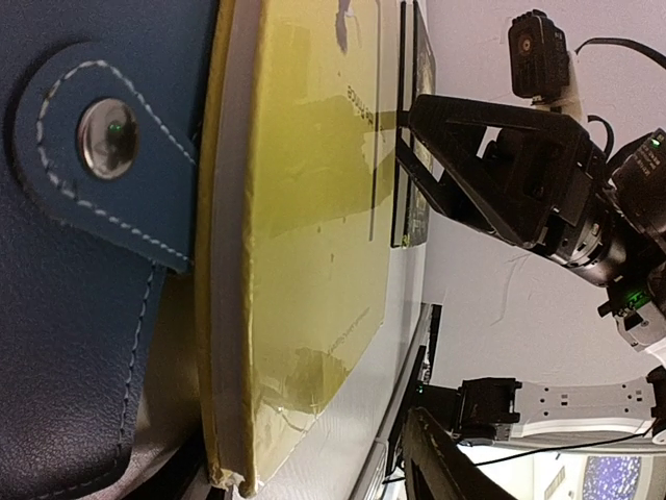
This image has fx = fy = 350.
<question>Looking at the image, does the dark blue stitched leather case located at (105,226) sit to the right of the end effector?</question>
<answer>no</answer>
